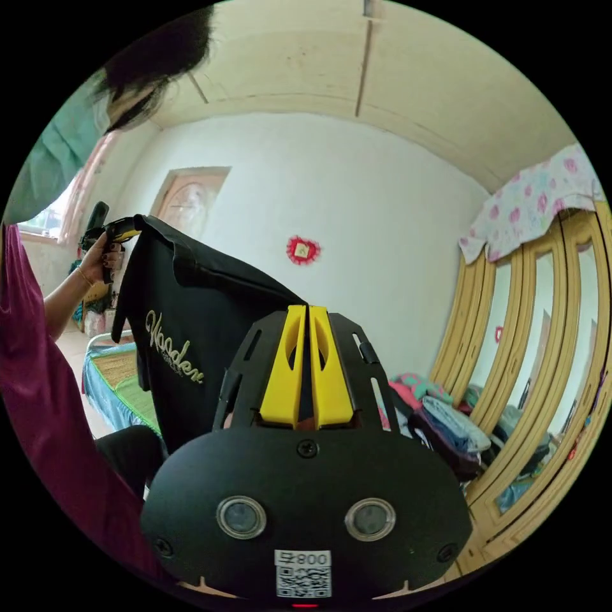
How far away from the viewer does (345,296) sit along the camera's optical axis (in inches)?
74.57

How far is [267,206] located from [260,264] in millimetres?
717

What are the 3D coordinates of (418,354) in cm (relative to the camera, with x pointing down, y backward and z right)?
(49.3, -183.0, 128.8)

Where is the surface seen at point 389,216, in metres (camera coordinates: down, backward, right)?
(-1.081, -1.745, 0.926)

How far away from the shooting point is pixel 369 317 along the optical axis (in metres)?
1.884

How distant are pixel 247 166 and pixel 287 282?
1.720 meters

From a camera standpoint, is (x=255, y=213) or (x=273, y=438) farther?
(x=255, y=213)

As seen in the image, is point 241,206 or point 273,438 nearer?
point 273,438

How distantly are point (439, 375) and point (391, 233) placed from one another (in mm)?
1673

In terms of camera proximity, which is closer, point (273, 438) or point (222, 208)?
point (273, 438)

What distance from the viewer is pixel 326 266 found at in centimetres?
188.7

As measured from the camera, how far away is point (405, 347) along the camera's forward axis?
1851mm

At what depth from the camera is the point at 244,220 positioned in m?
1.906

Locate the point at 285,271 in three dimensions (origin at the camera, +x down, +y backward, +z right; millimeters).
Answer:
(-439, -1934, -254)

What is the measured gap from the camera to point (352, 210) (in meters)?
1.790

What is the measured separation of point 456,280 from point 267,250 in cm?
227.8

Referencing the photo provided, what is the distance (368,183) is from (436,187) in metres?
0.935

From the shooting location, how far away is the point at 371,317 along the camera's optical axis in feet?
6.171

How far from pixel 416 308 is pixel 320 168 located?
201.6 cm

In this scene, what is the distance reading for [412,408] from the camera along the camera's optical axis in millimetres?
1124

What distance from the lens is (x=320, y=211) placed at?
1828 mm
